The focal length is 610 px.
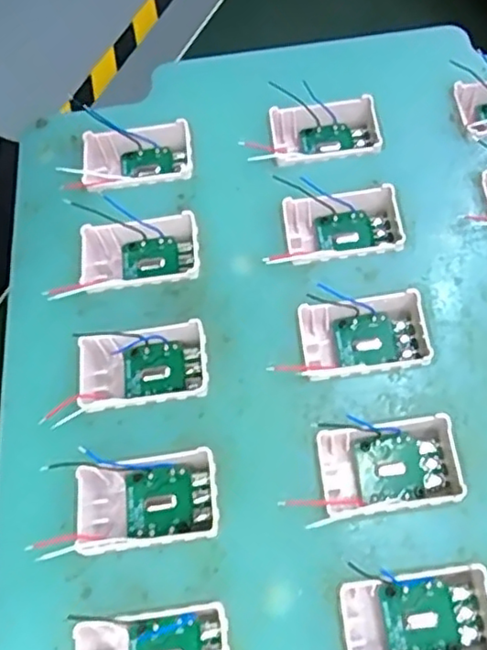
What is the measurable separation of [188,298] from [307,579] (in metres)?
0.07

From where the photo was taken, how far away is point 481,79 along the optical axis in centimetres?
17.3

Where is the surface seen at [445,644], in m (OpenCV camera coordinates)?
(0.043, 0.068, 0.132)

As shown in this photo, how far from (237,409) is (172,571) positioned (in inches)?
1.47

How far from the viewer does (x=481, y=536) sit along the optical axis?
131 mm

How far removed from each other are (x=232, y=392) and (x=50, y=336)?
0.162 ft

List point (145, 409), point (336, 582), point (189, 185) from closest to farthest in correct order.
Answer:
point (336, 582) → point (145, 409) → point (189, 185)

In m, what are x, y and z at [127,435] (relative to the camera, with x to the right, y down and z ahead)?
(-0.027, 0.026, 0.149)

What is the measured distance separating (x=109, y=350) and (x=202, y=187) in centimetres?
5.2

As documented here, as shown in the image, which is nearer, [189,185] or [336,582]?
[336,582]

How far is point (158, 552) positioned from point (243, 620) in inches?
0.91

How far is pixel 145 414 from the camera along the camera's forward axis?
0.15 m

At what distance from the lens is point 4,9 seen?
1.82 metres

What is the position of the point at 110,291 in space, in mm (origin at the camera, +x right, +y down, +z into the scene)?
(-35, -9, 165)

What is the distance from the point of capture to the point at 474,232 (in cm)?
15.6

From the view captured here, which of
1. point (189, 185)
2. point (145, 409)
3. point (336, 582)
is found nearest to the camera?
point (336, 582)

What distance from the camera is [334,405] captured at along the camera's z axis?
0.14 metres

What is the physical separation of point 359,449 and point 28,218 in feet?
0.36

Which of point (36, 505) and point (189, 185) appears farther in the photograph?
point (189, 185)

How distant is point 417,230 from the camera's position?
0.522ft

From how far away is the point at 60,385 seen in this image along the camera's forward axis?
155 mm

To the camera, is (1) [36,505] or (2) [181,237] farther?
(2) [181,237]

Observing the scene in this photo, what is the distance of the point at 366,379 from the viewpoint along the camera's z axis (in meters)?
0.15
